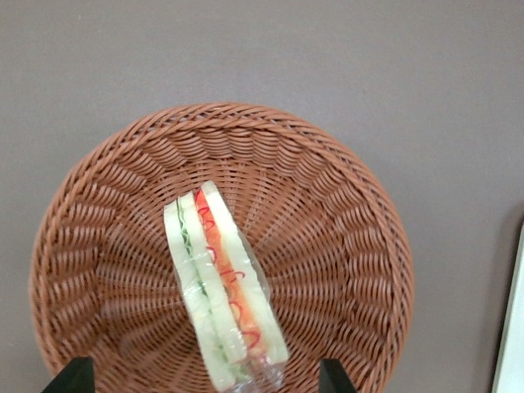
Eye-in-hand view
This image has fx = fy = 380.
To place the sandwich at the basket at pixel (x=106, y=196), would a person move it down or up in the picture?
up
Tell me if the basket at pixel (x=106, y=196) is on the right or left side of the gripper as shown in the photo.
left
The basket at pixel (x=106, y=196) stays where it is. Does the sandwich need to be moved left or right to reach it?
left
